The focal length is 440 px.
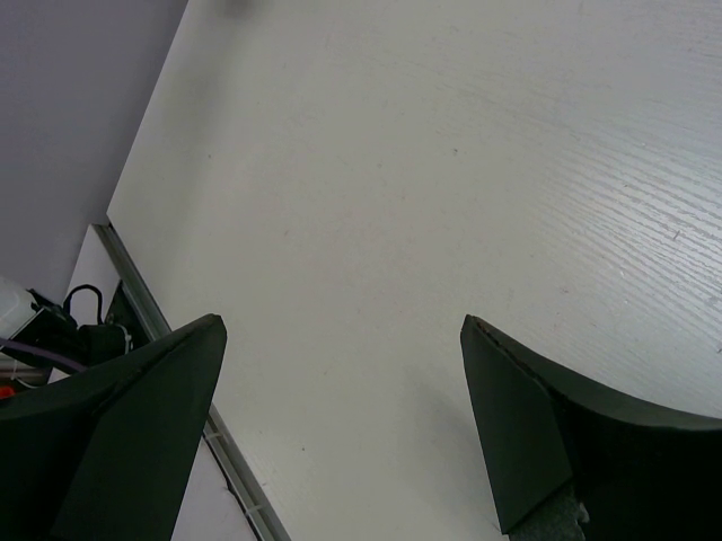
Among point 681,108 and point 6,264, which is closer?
point 681,108

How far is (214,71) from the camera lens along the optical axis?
1.908 feet

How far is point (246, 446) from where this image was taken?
42.9 centimetres

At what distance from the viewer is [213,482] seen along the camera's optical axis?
0.448m

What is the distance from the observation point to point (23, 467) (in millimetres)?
61

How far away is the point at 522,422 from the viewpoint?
0.096m

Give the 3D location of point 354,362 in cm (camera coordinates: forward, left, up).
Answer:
(35.7, 0.5, -6.9)

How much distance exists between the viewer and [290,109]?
46.1 cm

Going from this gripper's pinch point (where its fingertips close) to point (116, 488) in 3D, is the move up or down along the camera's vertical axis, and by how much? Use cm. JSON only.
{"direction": "down", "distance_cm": 2.4}

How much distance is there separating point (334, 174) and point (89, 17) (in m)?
0.528

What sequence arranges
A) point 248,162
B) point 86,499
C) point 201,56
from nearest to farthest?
point 86,499 → point 248,162 → point 201,56

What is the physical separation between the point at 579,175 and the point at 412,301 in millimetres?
139

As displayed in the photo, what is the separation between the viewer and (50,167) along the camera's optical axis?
0.705m

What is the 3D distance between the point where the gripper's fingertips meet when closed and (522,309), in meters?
0.165

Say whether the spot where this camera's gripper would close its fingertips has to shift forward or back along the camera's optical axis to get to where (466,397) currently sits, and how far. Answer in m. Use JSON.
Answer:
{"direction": "forward", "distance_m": 0.142}

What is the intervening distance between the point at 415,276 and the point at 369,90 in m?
0.178

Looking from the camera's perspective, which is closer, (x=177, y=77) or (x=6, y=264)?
(x=177, y=77)

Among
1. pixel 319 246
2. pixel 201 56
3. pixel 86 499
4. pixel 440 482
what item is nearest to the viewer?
pixel 86 499

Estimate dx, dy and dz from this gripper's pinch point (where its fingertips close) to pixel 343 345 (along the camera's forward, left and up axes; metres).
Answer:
(0.217, 0.008, -0.040)

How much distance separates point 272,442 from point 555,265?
29.1cm

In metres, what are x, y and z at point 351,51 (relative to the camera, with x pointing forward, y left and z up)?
(0.413, 0.009, 0.213)

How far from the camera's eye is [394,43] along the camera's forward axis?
379 millimetres

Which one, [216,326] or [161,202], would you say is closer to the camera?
[216,326]

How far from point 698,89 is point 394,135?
0.662 ft

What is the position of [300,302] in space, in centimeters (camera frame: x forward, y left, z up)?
(40.8, 5.6, -2.3)

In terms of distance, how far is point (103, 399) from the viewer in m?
0.080

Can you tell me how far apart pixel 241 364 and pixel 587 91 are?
0.378 meters
